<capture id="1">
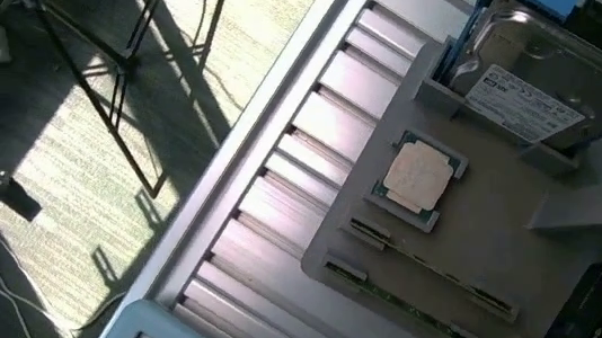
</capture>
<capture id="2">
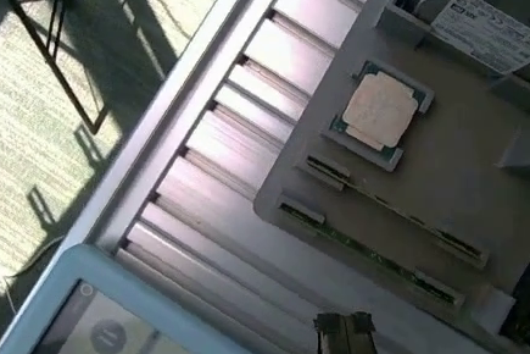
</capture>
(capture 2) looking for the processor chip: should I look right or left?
right
